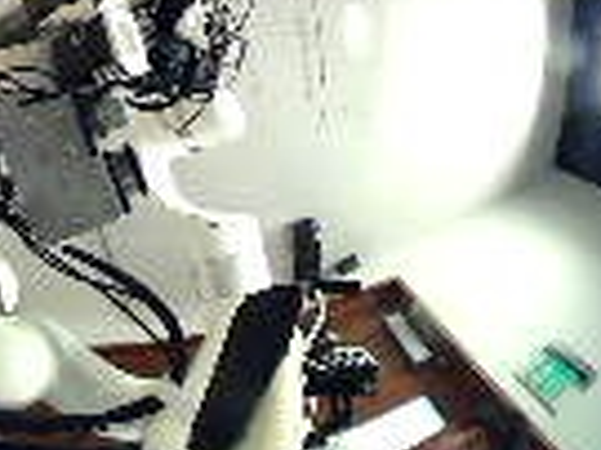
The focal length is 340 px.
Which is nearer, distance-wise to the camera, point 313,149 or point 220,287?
point 220,287

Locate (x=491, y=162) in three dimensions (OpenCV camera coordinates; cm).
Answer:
(106.3, -23.8, 183.8)

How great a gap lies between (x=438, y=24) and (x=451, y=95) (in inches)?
13.26

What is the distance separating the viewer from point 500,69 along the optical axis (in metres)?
1.513

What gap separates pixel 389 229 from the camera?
1.734 meters

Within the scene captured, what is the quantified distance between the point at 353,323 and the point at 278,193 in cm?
70.8

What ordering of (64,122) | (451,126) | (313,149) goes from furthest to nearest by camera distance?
(451,126) > (313,149) > (64,122)

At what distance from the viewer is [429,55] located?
128.2 centimetres

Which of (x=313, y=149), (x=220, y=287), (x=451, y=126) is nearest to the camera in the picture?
(x=220, y=287)

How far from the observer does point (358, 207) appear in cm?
156.8

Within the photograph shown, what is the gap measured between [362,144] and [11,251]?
151.5cm

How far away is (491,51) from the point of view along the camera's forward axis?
1.428 m

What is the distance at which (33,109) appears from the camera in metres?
0.102

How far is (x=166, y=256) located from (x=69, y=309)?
57.2 cm

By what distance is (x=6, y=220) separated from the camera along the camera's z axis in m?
0.267

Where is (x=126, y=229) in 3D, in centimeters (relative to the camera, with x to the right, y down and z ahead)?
(-65.3, 6.0, 126.7)

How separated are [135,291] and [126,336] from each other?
143.8cm

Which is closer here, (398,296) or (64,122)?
(64,122)

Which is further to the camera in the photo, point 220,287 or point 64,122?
point 220,287

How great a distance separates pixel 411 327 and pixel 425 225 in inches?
20.88

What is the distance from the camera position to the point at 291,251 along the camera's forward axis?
5.120 ft

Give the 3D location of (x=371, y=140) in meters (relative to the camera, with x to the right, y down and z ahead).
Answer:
(0.296, -0.324, 1.397)

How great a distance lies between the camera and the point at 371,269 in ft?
5.873
